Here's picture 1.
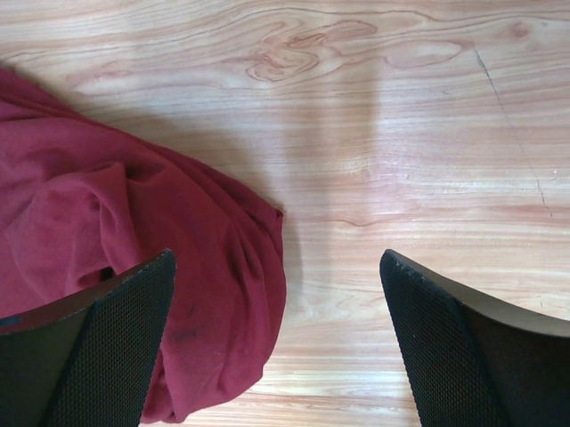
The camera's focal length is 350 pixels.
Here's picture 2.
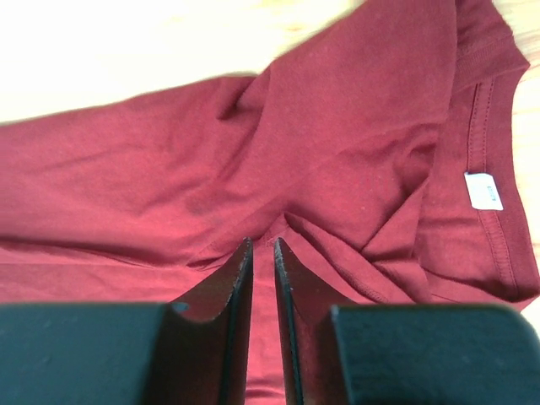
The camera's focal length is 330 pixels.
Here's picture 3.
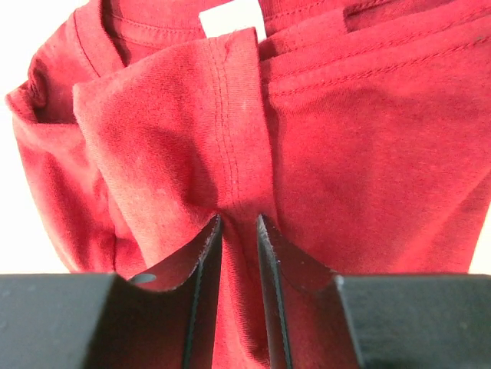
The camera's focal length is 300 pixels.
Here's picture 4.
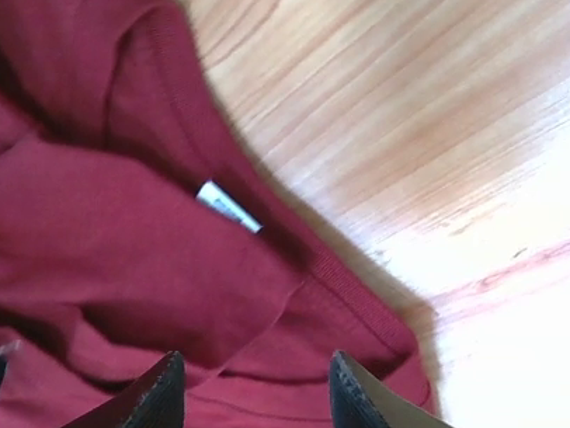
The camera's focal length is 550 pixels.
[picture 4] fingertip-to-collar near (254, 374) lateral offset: Left: 0.2 cm.
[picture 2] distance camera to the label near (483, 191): 21.5 cm.
